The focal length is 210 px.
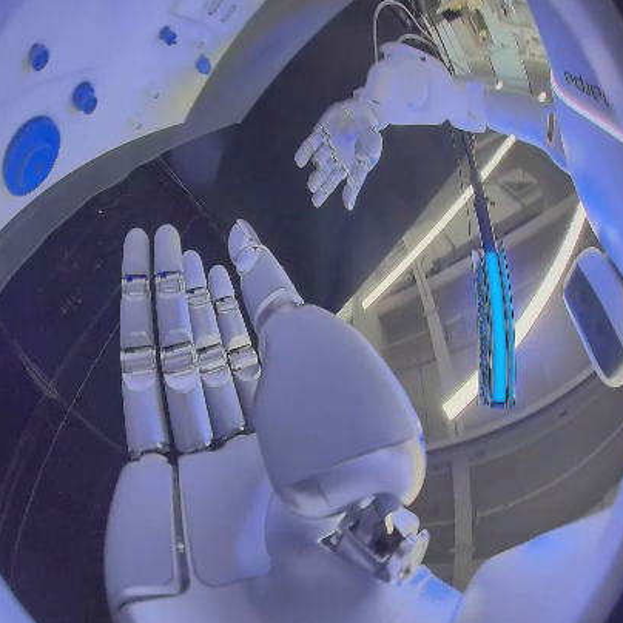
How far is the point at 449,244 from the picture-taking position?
289.8cm

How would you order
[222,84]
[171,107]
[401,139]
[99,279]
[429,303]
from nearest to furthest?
1. [171,107]
2. [222,84]
3. [99,279]
4. [401,139]
5. [429,303]

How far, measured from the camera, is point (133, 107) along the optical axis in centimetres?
15.2

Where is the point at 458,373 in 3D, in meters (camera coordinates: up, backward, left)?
(-0.666, -2.401, -1.990)

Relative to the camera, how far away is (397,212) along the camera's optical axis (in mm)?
1317

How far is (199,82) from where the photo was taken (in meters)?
0.246

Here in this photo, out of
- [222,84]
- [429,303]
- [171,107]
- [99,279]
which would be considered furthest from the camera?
[429,303]

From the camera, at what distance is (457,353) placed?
2.505 metres

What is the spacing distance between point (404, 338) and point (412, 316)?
28.3 cm

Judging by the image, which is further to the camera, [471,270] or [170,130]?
[471,270]

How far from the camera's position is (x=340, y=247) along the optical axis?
4.427 feet

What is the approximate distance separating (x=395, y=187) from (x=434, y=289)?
7.193 feet

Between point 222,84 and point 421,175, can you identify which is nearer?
point 222,84

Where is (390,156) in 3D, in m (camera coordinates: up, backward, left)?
(0.768, -1.129, -0.517)

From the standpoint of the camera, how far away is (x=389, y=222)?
52.81 inches

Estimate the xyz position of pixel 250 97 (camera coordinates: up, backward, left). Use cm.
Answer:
(57.5, -53.4, 18.6)

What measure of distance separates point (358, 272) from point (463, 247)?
8.503ft

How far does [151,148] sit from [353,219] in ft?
3.861

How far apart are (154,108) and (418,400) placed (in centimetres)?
316.7

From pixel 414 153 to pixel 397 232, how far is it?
17.79 inches

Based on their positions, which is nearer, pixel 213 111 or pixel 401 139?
pixel 213 111

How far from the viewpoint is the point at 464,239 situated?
110.78 inches

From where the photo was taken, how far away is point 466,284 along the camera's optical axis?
8.674 feet
